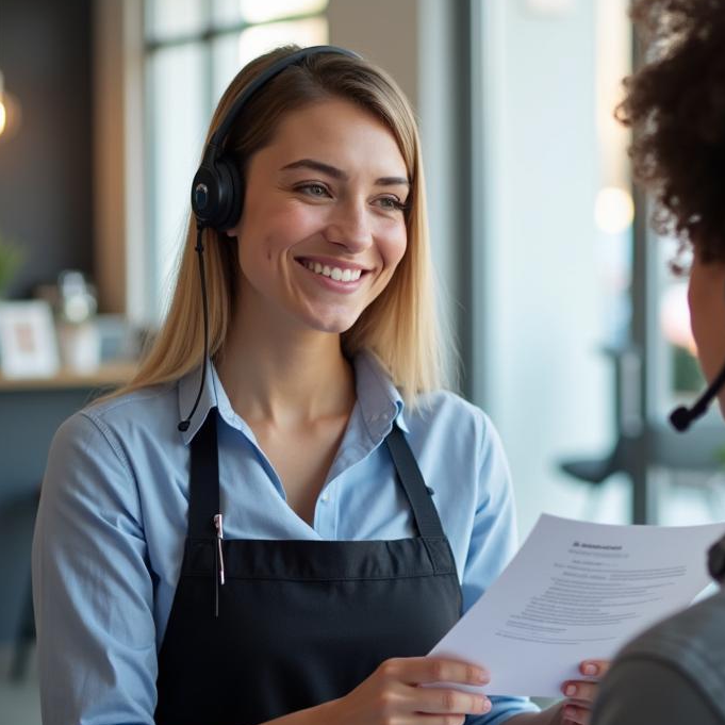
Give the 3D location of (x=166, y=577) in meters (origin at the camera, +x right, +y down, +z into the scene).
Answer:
(-0.22, 0.24, 1.68)

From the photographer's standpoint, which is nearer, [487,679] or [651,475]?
[487,679]

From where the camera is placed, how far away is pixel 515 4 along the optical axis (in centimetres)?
596

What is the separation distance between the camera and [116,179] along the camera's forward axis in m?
9.12

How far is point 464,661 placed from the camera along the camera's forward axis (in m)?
1.39

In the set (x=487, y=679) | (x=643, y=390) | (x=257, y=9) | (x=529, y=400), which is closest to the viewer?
(x=487, y=679)

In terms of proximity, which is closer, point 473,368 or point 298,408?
point 298,408

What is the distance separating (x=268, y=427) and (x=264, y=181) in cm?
30

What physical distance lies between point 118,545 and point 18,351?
462 cm

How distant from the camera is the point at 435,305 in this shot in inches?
79.3

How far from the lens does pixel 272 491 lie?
5.81ft

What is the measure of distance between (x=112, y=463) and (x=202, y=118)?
7147 millimetres

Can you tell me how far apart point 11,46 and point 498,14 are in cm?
412

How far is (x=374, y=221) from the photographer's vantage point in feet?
6.10

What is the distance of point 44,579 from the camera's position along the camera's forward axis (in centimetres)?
165

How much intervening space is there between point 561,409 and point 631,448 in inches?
35.7

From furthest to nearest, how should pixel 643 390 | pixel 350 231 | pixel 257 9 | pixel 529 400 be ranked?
pixel 257 9 > pixel 529 400 > pixel 643 390 > pixel 350 231

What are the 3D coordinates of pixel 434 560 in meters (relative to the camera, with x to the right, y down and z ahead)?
(0.09, 0.23, 1.78)

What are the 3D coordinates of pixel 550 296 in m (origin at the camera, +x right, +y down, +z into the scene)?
(0.75, -0.26, 6.04)

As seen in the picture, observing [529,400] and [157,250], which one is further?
[157,250]

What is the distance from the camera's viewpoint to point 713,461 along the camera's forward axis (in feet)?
16.7

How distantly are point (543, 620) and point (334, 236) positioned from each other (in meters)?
0.61

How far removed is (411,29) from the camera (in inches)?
235
